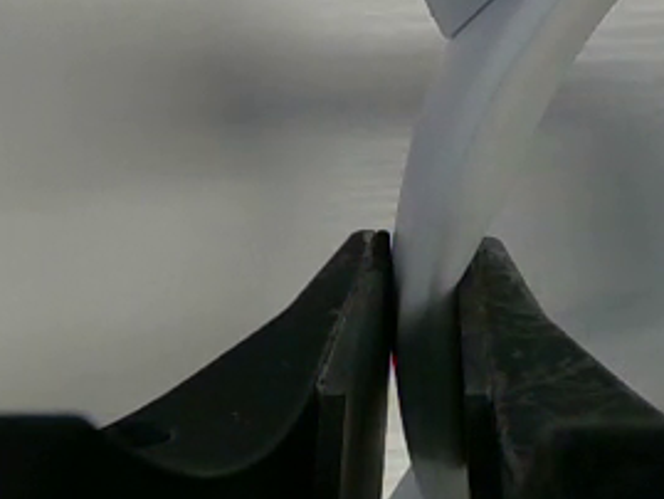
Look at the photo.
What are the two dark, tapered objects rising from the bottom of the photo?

They are the fingers of the gripper.

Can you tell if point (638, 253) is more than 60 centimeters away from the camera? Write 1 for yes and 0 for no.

0

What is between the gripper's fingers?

A pale, curved strip

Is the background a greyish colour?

Yes, it is greyish.

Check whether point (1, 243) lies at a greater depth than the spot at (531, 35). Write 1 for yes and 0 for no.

1

